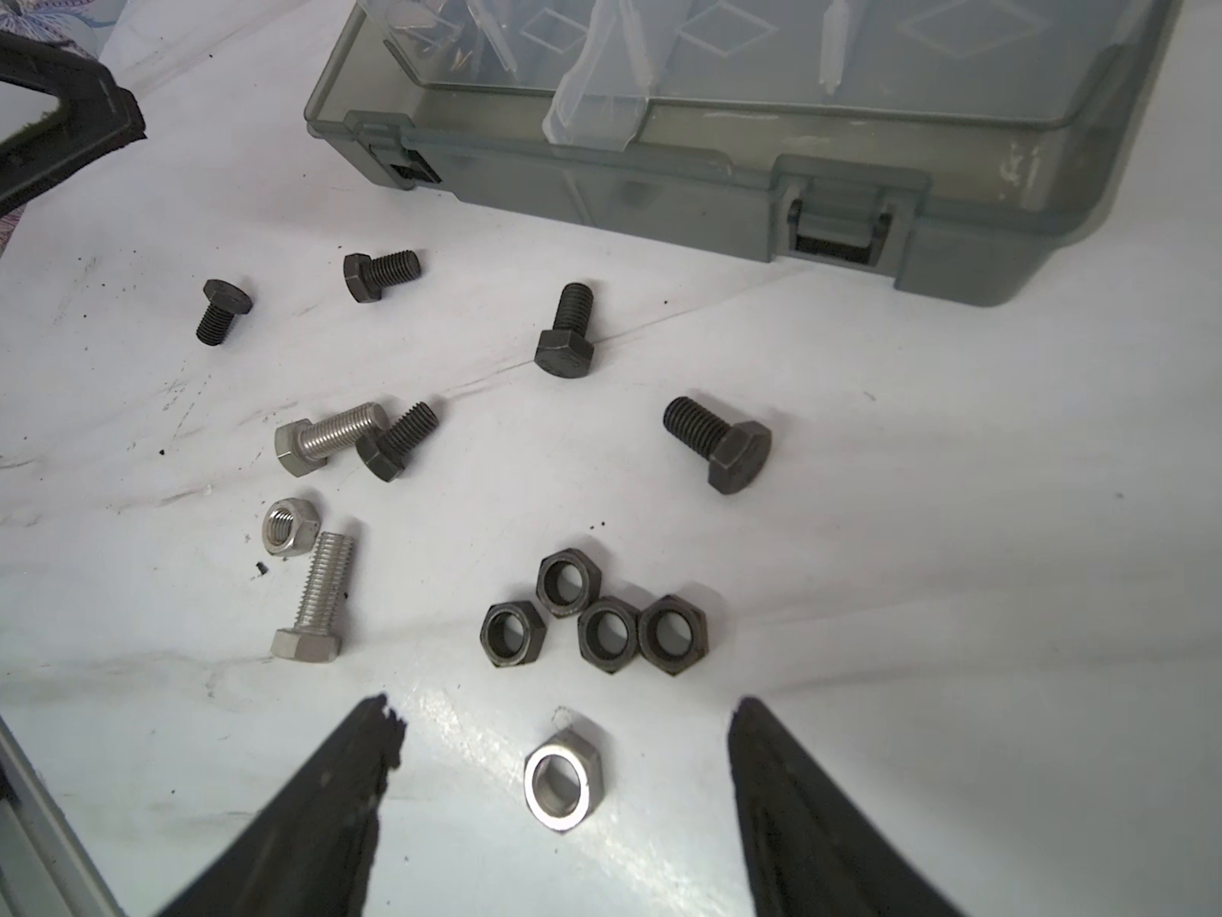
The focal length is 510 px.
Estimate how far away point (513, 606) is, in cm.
18.5
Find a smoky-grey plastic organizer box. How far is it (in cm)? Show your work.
Position in the image: (902, 138)
Edges: (340, 152), (1124, 152)
Size in pixels = 1124 − 340 = 784 px
Real size ≈ 28.2 cm
Distance = focal length × real size ÷ size in pixels = 510 × 28.2 ÷ 784 = 18.3 cm
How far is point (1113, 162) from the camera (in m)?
0.114
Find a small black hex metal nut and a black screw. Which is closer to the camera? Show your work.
Small black hex metal nut: pixel (509, 654), depth ≈ 18.7 cm
Black screw: pixel (230, 303), depth ≈ 29.8 cm
Compare the depths: 18.7 < 29.8
Closer to the camera: small black hex metal nut
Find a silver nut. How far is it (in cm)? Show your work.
Position in the image: (291, 520)
Edges: (262, 527), (319, 527)
Size in pixels = 319 − 262 = 57 px
Real size ≈ 2.8 cm
Distance = focal length × real size ÷ size in pixels = 510 × 2.8 ÷ 57 = 25.1 cm
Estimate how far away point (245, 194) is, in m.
0.343
